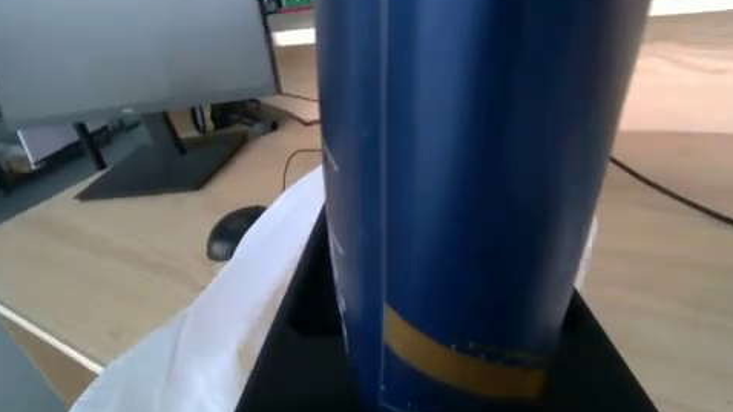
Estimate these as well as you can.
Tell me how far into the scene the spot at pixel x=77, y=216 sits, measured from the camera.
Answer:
71.6 cm.
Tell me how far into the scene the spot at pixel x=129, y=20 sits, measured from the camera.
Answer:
68.5 cm.
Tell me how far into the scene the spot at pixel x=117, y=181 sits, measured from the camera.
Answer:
78.0 cm.
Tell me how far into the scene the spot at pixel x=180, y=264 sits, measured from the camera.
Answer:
56.0 cm.
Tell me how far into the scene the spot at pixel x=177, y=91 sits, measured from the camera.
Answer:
70.0 cm.
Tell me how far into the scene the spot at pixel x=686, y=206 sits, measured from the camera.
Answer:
42.6 cm.
